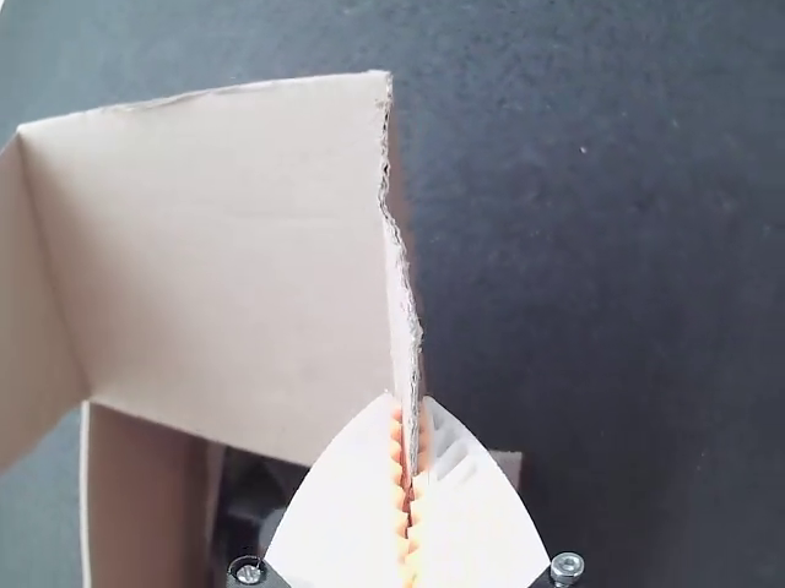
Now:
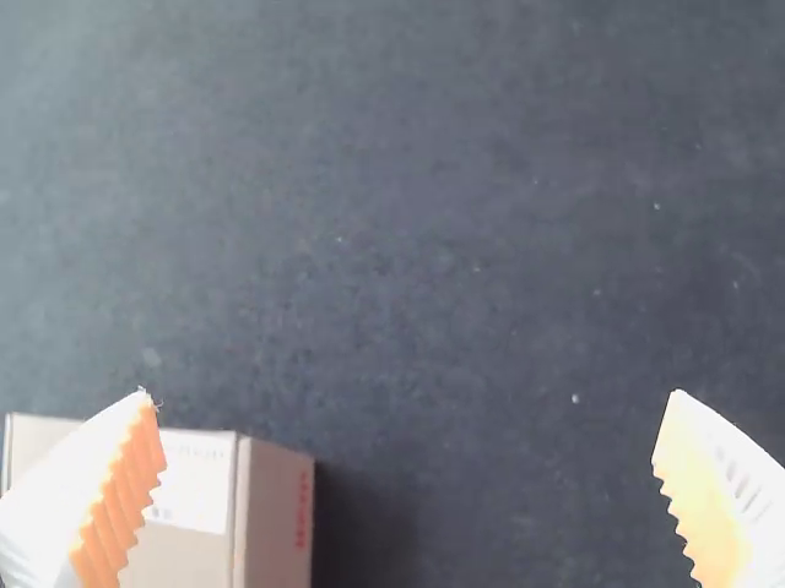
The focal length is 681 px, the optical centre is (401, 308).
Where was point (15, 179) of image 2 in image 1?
[117, 27]
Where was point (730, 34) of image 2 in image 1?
out of view
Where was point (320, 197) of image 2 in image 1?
[555, 82]
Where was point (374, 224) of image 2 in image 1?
[633, 134]
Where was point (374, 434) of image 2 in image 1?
[611, 436]
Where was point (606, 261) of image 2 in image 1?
out of view
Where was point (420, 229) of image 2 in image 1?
[695, 153]
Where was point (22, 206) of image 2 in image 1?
[126, 60]
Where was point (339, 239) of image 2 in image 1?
[582, 147]
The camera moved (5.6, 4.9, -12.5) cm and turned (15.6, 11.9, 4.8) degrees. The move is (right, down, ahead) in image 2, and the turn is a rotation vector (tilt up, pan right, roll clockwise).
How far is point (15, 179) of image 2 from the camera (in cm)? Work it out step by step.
Same point in image 1: (117, 27)
Lens distortion: too large to triangulate
Depth by eye ≈ 54.0 cm
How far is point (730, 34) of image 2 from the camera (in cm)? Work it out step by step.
Same point in image 1: out of view, so can't triangulate
Depth by eye ≈ 40.8 cm
